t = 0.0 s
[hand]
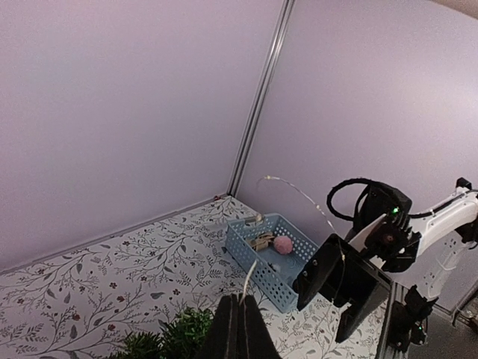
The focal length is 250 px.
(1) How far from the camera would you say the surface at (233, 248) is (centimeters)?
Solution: Approx. 67.9 cm
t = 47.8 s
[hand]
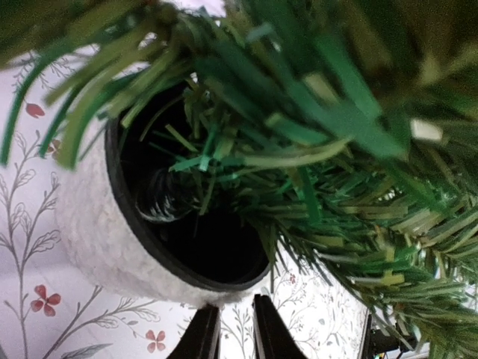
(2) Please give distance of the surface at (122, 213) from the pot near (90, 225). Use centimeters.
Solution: Approx. 1.9 cm
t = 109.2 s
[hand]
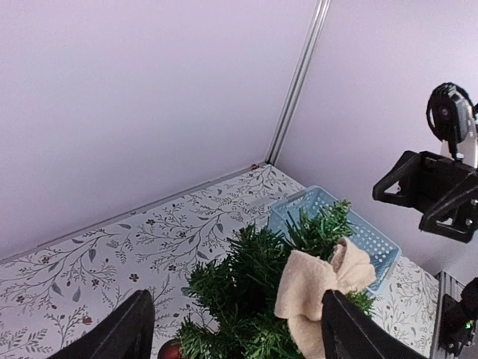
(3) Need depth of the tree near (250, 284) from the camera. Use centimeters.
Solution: Approx. 20.9 cm
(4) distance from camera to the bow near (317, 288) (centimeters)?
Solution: Approx. 13.0 cm
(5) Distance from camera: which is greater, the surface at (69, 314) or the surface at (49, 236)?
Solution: The surface at (49, 236)
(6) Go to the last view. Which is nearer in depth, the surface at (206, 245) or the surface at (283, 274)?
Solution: The surface at (283, 274)
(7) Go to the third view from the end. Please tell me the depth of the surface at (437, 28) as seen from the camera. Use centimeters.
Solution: Approx. 52.2 cm
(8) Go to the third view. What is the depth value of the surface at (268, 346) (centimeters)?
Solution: Approx. 15.6 cm
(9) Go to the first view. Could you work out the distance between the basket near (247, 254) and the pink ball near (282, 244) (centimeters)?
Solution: Approx. 15.3 cm
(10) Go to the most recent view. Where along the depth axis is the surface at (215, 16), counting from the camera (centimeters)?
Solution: Approx. 43.9 cm
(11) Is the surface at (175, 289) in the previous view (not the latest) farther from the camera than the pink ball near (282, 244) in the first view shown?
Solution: No
